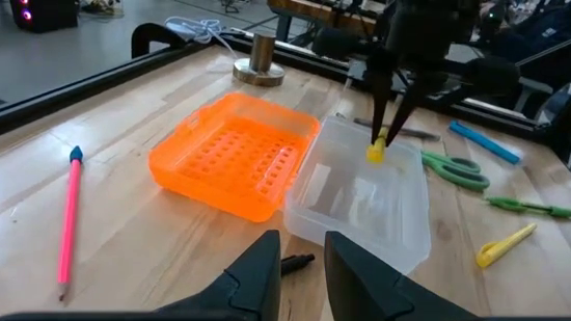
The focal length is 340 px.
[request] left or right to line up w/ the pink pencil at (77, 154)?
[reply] Left
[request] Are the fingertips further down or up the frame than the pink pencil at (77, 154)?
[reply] Down
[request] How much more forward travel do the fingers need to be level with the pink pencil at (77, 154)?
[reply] Approximately 22.7 cm
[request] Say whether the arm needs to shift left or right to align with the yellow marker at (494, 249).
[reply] Right
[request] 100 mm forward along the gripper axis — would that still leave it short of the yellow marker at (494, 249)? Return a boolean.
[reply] True
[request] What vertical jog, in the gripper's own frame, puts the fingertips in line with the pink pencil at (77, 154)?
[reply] Down by 2.4 cm
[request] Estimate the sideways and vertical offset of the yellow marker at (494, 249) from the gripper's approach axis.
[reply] Right by 21.5 cm / down by 12.0 cm
